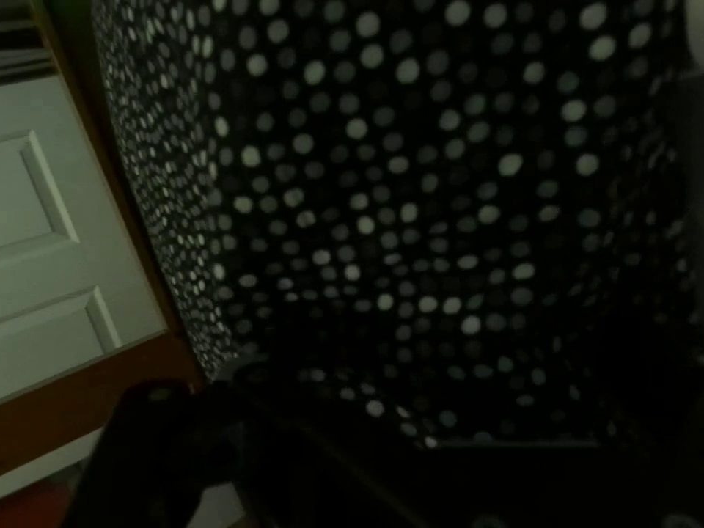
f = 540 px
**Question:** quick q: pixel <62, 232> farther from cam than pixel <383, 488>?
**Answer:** Yep.

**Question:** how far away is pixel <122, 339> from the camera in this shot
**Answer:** 1.42m.

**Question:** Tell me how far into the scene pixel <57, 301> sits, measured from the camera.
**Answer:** 1.35m.

